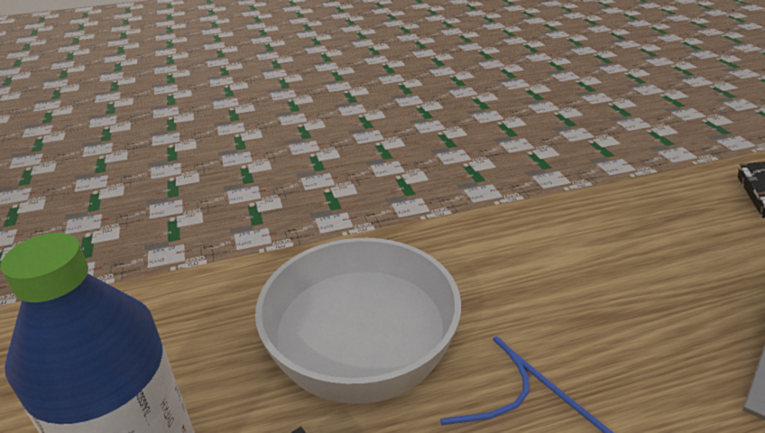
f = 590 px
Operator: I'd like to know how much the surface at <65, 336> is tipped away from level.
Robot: about 60°
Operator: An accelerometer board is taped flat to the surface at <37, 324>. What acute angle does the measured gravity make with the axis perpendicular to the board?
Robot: about 60°
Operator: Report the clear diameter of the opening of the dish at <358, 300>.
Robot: about 5.4 in
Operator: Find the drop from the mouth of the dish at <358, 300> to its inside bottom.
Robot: about 1.0 in
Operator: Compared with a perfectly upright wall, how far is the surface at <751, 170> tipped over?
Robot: about 78°
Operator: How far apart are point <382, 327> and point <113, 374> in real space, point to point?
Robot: about 8.3 in
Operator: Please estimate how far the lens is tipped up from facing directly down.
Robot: about 54°
